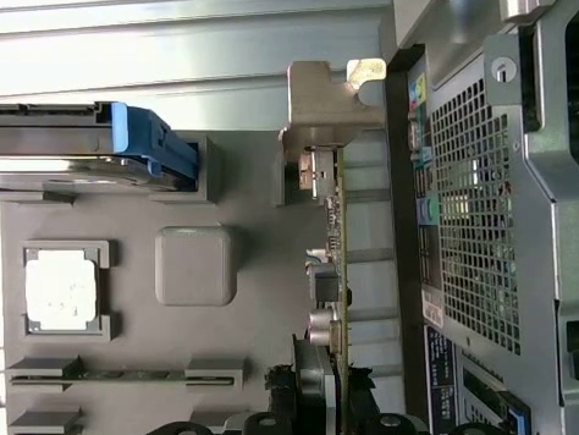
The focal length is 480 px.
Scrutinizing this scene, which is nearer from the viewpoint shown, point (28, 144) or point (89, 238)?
point (28, 144)

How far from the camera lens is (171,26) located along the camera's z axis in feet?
1.054

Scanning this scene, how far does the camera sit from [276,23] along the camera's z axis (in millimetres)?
321

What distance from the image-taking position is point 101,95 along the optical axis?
321 millimetres

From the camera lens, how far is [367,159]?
32.1cm

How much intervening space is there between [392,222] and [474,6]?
129mm

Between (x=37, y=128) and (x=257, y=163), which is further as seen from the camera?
(x=257, y=163)

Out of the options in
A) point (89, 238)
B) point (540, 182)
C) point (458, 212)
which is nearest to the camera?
point (540, 182)

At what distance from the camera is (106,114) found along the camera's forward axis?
0.165 metres

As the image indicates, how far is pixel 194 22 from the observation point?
321mm

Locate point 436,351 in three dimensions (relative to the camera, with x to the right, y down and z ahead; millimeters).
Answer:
(94, 86, 303)

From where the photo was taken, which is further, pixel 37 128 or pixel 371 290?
pixel 371 290

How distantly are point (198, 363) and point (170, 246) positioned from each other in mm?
154

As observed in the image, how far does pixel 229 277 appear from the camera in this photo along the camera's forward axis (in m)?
0.175

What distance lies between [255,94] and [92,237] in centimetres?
14.2

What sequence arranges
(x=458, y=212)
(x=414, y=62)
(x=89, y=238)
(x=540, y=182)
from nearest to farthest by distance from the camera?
(x=540, y=182)
(x=458, y=212)
(x=414, y=62)
(x=89, y=238)

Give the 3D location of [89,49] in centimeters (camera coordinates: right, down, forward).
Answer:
(-13.2, -11.0, 32.2)

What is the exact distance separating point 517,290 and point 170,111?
23.8cm

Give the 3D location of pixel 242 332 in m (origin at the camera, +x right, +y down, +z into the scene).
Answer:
(-0.031, 0.076, 0.314)

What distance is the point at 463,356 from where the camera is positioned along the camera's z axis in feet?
0.958

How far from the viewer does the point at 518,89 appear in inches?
6.60

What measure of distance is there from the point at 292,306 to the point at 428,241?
9.6 centimetres
